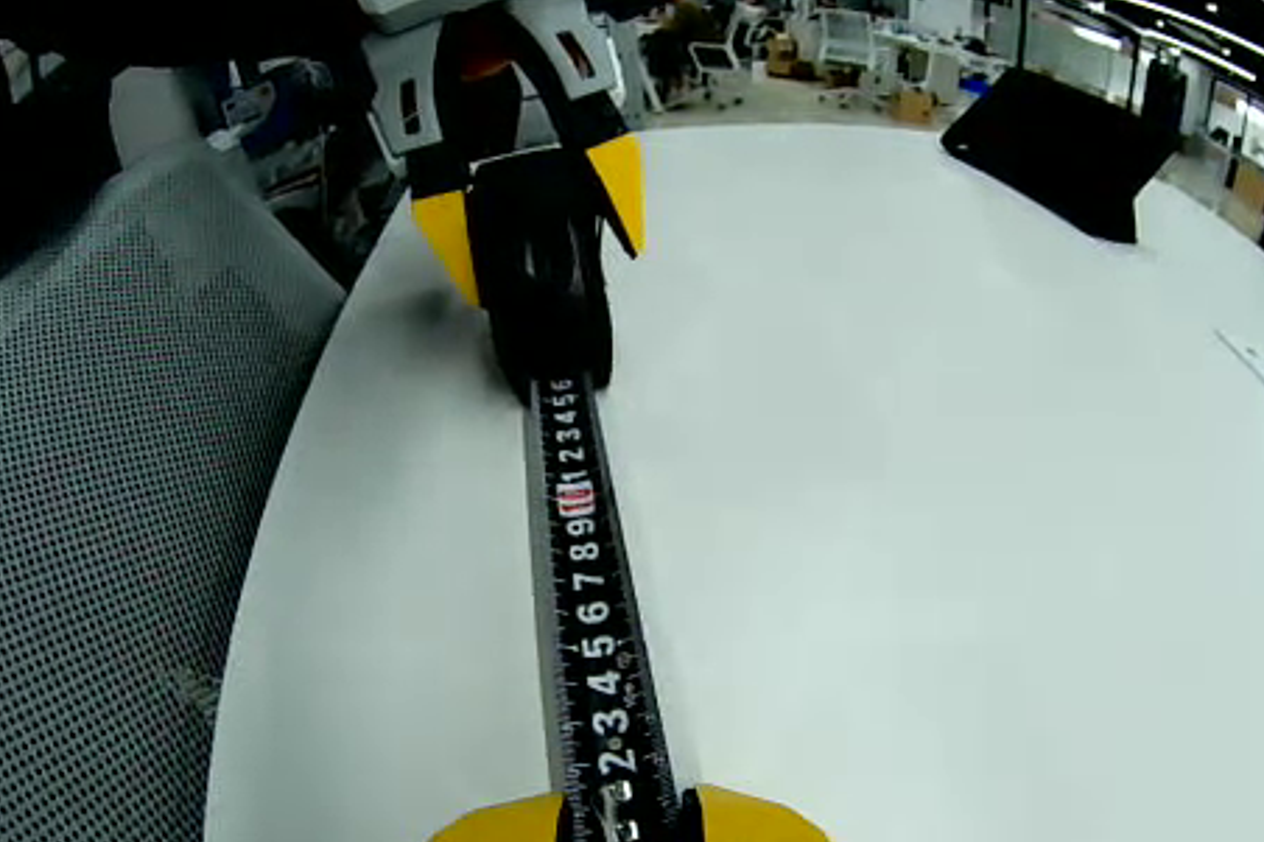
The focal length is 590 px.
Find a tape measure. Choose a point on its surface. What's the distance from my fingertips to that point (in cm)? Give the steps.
Where the fingertips would meet: at (646, 769), depth ≈ 12.5 cm
Tape measure: at (613, 776), depth ≈ 11.8 cm
Ahead = object depth - fingertip depth = 11.8 - 12.5 = -0.7 cm
Right of the fingertips ≈ -0.7 cm
Down from the fingertips ≈ -0.2 cm
Distance = √(ahead² + right² + down²) = √((-0.7)² + (-0.7)² + (-0.2)²) = 1.0 cm
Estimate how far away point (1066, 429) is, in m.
0.197
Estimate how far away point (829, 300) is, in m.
0.265
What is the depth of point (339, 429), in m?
0.228
